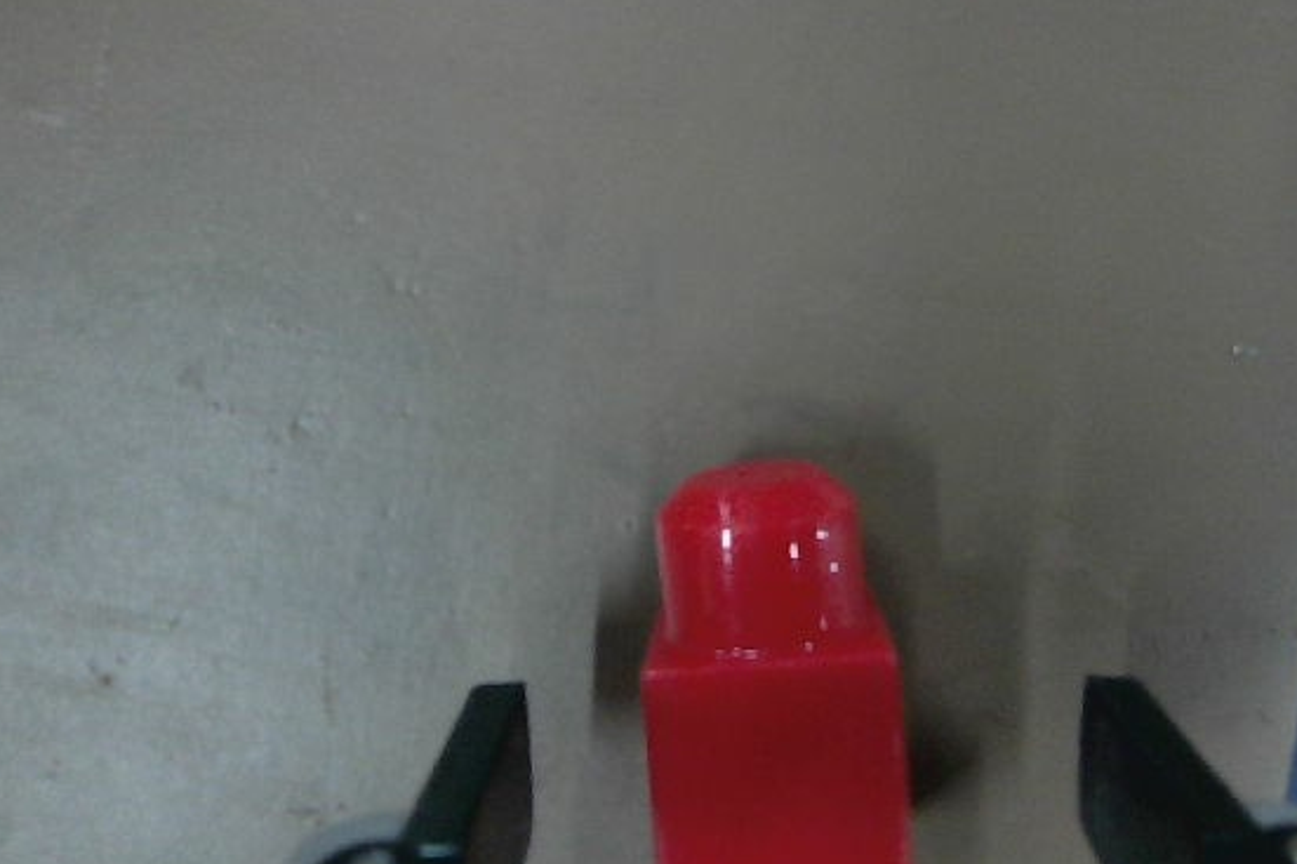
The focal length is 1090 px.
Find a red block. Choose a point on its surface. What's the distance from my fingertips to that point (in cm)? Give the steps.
Where the fingertips would meet: at (800, 721), depth ≈ 16.0 cm
Red block: at (770, 674), depth ≈ 13.1 cm
Forward = object depth − fingertip depth = 13.1 − 16.0 = -2.9 cm
Right of the fingertips ≈ -0.6 cm
Down from the fingertips ≈ -1.6 cm
Total distance = √(forward² + right² + down²) = √((-2.9)² + (-0.6)² + (-1.6)²) = 3.4 cm
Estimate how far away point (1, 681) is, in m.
0.167
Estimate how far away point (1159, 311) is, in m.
0.158
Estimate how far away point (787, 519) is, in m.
0.139
